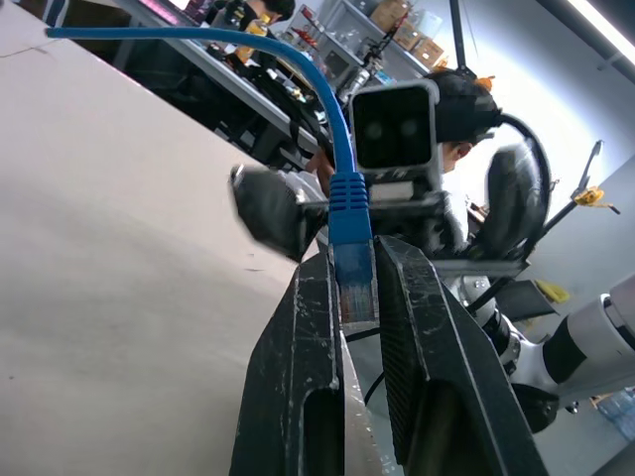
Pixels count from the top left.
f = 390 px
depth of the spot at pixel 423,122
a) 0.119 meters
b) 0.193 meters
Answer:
b)
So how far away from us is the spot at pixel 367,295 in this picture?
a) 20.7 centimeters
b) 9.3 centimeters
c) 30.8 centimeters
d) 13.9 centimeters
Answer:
b)
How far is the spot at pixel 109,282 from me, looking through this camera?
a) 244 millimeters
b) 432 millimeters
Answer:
a)
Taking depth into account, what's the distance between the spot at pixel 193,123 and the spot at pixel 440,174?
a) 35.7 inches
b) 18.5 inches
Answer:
b)
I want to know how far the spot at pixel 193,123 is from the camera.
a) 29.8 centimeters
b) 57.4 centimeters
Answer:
b)
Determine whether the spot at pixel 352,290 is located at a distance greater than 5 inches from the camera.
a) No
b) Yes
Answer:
a)
